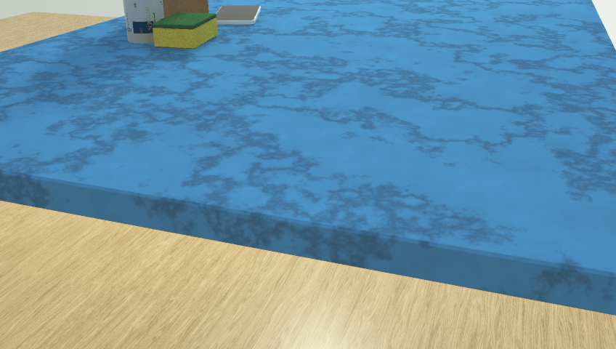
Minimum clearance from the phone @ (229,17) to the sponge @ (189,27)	8 cm
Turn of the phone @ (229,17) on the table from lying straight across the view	90°
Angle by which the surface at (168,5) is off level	90°
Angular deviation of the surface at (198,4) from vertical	0°
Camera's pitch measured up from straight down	65°
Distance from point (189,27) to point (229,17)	21 cm
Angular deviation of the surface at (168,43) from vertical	2°
